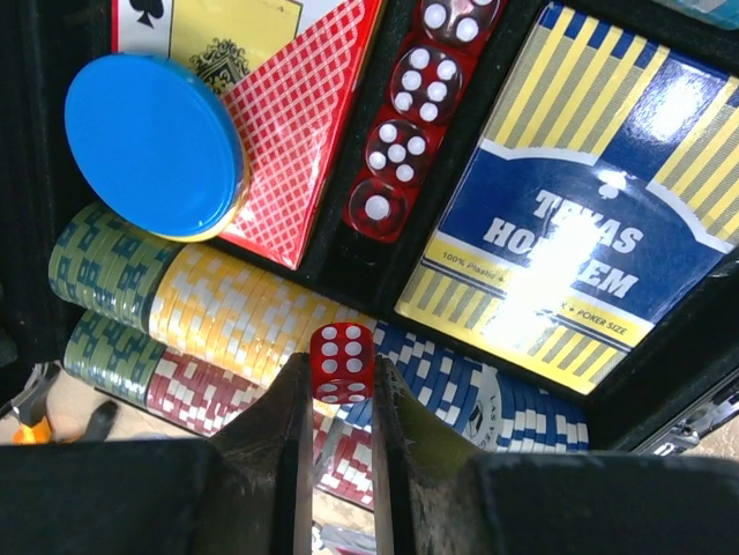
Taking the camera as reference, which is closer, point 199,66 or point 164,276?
point 199,66

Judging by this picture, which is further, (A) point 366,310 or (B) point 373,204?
(A) point 366,310

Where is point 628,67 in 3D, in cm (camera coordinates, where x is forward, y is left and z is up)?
(10.4, -5.3, 4.3)

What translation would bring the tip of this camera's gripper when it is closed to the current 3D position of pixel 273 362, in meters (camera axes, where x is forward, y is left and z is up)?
(0.007, 0.023, 0.002)

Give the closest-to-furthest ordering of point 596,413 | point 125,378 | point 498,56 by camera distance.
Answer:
1. point 498,56
2. point 596,413
3. point 125,378

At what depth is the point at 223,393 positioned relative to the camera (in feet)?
0.594

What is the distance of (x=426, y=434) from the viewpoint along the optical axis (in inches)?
3.43

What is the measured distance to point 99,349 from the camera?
18.1cm

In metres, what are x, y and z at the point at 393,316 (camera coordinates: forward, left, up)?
(0.160, -0.007, -0.012)

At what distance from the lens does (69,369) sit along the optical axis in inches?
7.29

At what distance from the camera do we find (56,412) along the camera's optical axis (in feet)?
1.001

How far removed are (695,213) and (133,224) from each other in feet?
0.484

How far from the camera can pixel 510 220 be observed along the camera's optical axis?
130 mm

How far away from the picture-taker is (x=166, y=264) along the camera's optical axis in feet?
0.505

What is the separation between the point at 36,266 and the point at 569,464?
0.595 feet

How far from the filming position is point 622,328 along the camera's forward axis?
139 millimetres

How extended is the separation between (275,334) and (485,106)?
0.088 m

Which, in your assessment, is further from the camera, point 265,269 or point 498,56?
point 265,269

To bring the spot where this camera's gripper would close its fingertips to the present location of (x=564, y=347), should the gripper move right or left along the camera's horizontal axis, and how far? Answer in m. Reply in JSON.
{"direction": "right", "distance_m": 0.064}

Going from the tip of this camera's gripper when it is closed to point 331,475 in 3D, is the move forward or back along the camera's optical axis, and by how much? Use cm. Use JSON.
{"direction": "forward", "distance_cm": 3.4}

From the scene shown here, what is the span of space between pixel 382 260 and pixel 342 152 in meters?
0.034

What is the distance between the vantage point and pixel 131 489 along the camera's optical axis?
0.115 feet

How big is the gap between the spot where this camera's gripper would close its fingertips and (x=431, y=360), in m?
0.028

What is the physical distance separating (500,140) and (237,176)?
2.61 inches

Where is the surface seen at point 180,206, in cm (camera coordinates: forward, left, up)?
(13.8, 5.3, 2.0)

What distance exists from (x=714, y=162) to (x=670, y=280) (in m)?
0.031

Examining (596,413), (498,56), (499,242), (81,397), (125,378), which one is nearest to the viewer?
(498,56)
